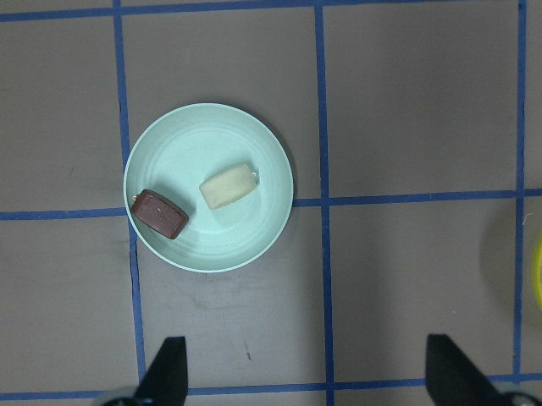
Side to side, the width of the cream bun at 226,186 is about 3.6 centimeters.
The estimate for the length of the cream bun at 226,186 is 7.2 centimeters.
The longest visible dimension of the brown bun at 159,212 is 6.5 centimeters.
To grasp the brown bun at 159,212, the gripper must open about 3.8 centimeters.
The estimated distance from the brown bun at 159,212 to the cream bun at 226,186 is 8.1 centimeters.
